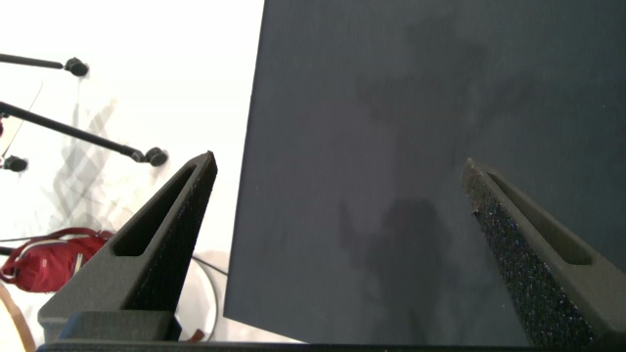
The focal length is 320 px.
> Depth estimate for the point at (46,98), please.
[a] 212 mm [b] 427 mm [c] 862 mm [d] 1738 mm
[d] 1738 mm
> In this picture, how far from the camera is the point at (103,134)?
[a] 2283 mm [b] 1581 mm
[b] 1581 mm
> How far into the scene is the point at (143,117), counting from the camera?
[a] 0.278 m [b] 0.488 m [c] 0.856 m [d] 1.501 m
[d] 1.501 m
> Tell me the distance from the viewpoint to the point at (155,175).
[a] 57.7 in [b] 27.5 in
[a] 57.7 in
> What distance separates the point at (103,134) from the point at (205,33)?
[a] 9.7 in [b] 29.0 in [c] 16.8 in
[b] 29.0 in
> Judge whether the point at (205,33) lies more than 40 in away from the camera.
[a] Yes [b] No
[a] Yes
